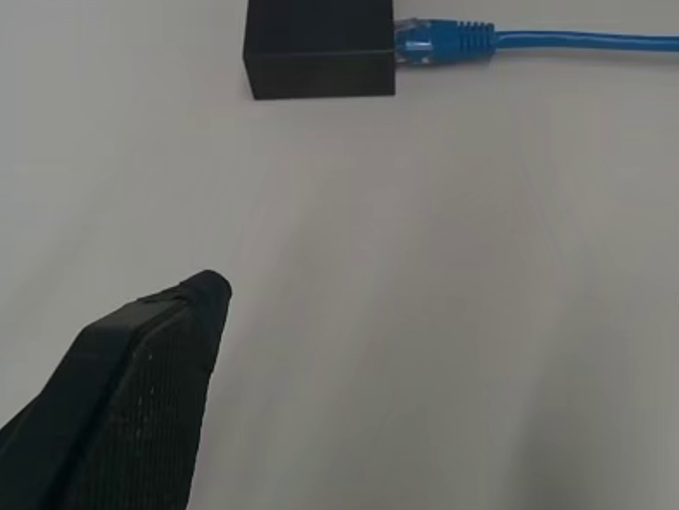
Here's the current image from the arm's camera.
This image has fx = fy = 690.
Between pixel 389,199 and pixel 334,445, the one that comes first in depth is pixel 334,445.
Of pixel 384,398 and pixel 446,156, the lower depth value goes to pixel 384,398.
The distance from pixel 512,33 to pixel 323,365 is 0.12 meters.
